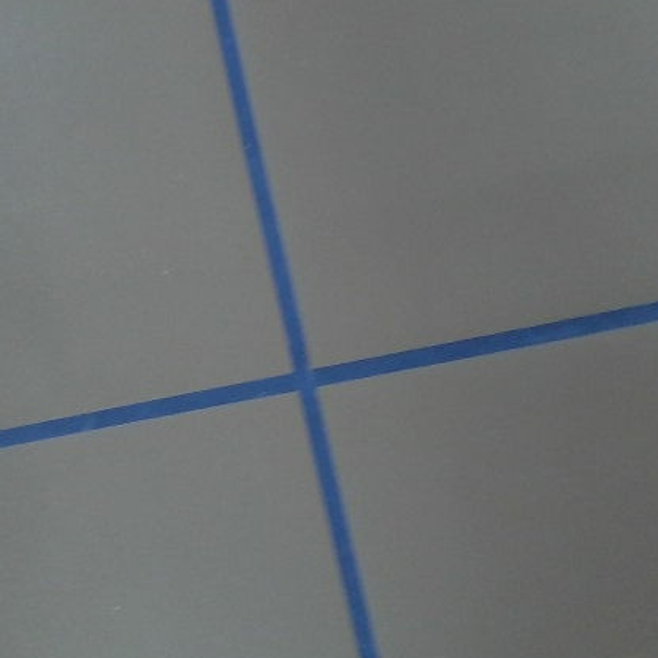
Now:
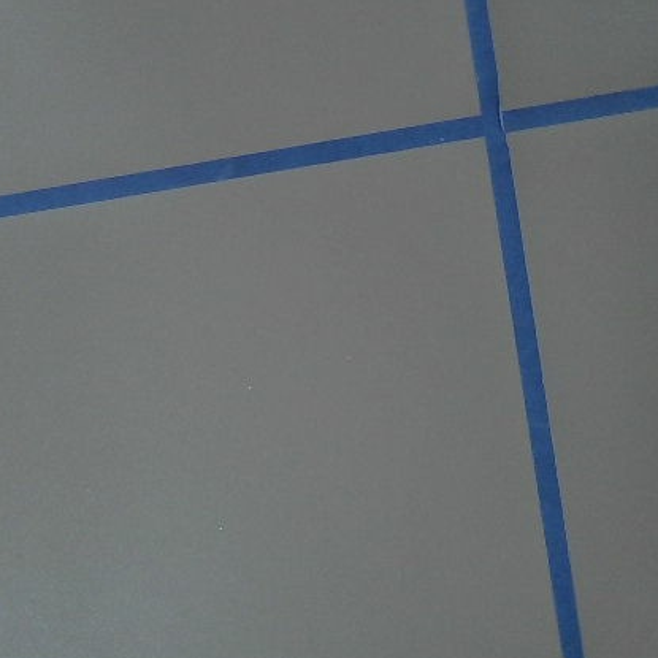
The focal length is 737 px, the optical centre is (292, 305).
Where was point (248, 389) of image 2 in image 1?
[110, 611]
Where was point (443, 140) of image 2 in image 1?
[264, 394]
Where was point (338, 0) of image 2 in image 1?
[174, 281]
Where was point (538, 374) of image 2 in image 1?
[357, 600]
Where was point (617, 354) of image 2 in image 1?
[426, 582]
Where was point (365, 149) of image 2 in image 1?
[200, 403]
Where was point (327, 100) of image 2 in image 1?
[168, 363]
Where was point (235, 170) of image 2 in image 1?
[96, 422]
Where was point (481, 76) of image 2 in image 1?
[292, 340]
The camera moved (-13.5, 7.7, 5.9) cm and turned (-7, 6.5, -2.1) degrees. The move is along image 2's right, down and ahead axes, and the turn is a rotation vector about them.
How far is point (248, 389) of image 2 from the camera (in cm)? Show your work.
In image 1: (110, 611)
Lens distortion: small
Corrected for the turn = (110, 611) rotated by (7, -6.5, 2.1) degrees = (18, 510)
Shift in x = 18 - 248 = -230 px
Pixels from centre = 18 - 292 = -274 px
Depth = (focal length * move right - pixels from centre * move ahead) / shift = (737 * (-13.5) - (-274) * 5.9) / (-230) = (-9949.5 - (-1616.6)) / (-230) = -8332.9 / (-230) = 36.2 cm
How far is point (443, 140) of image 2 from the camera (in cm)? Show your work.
In image 1: (264, 394)
Lens distortion: small
Corrected for the turn = (264, 394) rotated by (7, -6.5, 2.1) degrees = (178, 301)
Shift in x = 178 - 443 = -265 px
Pixels from centre = 178 - 292 = -114 px
Depth = (focal length * move right - pixels from centre * move ahead) / shift = (737 * (-13.5) - (-114) * 5.9) / (-265) = (-9949.5 - (-672.6)) / (-265) = -9276.9 / (-265) = 35.0 cm
